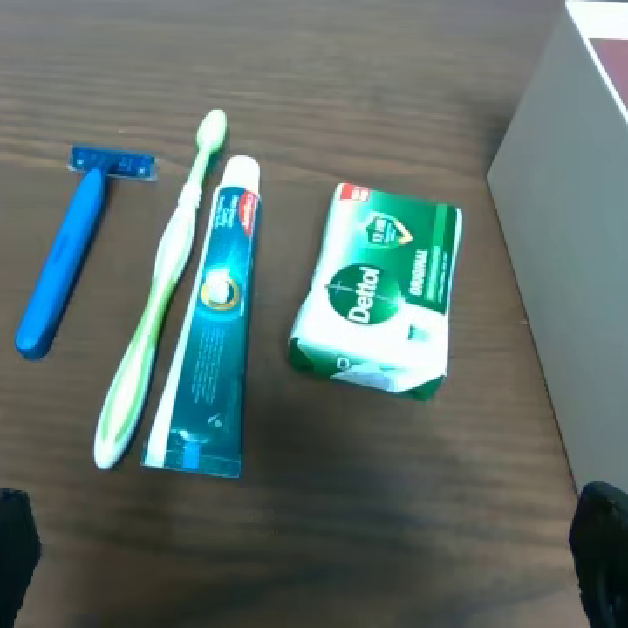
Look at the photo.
**Which is nearer the gripper, the green toothbrush at (x=124, y=400) or the blue razor at (x=102, y=163)?
A. the green toothbrush
B. the blue razor**
A

**Report the distance the teal toothpaste tube at (x=194, y=445) lies ahead of the fingertips along the gripper's heading.
A. 0.187 m
B. 0.275 m
C. 0.086 m
D. 0.127 m**
C

**How far from the camera would you say the green Dettol soap packet at (x=368, y=334) is?
A. 0.093 m
B. 0.440 m
C. 0.203 m**
C

